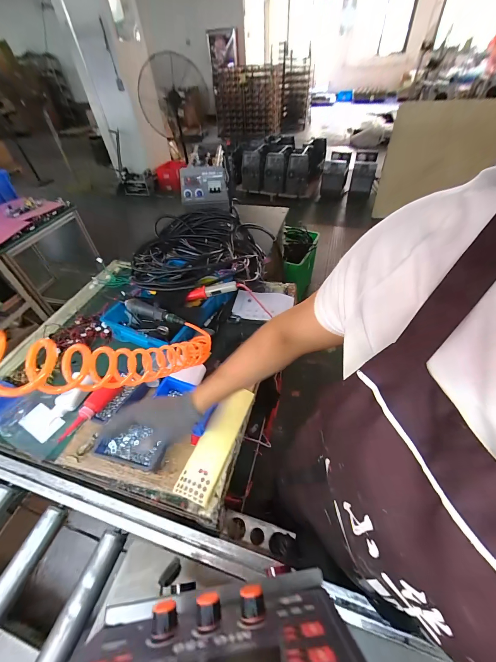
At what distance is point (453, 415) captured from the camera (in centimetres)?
17.5

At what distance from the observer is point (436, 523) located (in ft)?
0.57

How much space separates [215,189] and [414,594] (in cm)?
122.6

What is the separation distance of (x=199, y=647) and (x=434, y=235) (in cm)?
36.5

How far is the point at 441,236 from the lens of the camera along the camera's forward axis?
0.19 metres

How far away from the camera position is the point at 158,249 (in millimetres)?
1071

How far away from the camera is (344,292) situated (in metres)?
0.28

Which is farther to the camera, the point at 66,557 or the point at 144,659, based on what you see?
the point at 66,557

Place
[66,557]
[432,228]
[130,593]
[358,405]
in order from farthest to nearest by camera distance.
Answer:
[66,557] > [130,593] > [358,405] > [432,228]

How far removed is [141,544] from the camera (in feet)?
1.66

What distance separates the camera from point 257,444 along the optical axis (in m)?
1.02

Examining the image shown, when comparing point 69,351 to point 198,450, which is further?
point 198,450

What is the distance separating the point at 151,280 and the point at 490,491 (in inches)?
36.63

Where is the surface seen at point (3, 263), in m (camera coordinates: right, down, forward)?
(-1.349, -0.370, 1.462)

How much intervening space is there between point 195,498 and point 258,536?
0.17m

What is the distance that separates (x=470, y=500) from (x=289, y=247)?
73.29 inches

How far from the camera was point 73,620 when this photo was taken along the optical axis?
0.45m

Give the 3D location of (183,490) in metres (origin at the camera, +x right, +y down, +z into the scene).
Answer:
(-0.129, 0.321, 0.536)

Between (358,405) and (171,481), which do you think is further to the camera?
(171,481)

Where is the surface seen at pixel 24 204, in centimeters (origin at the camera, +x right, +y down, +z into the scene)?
(-140.0, -79.5, 166.6)

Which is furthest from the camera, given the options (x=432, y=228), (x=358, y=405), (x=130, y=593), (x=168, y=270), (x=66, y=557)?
(x=66, y=557)

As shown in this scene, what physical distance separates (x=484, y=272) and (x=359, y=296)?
0.09 meters

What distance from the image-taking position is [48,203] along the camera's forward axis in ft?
5.84
